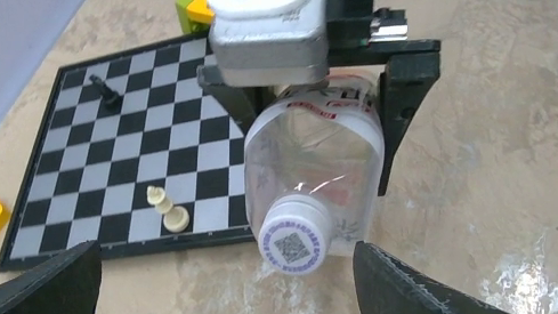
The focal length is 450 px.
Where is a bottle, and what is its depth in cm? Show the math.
Pixel: (315, 144)
Edge pixels: (244, 175), (379, 175)
Apparent size = 379 - 244 = 135 px
Real size ≈ 6.9 cm
Depth = focal length * real size / apparent size = 450 * 6.9 / 135 = 23.0 cm
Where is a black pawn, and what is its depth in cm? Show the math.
Pixel: (110, 97)
Edge pixels: (92, 84), (120, 107)
Apparent size = sqrt((120 - 92)^2 + (107 - 84)^2) = 36 px
Real size ≈ 4.3 cm
Depth = focal length * real size / apparent size = 450 * 4.3 / 36 = 53.8 cm
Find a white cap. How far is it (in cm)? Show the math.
Pixel: (294, 235)
Edge pixels: (282, 270), (310, 197)
Apparent size = sqrt((310 - 282)^2 + (270 - 197)^2) = 78 px
Real size ≈ 3.4 cm
Depth = focal length * real size / apparent size = 450 * 3.4 / 78 = 19.6 cm
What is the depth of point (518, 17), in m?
0.490
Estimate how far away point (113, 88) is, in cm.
58.5
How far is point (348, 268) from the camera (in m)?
0.392
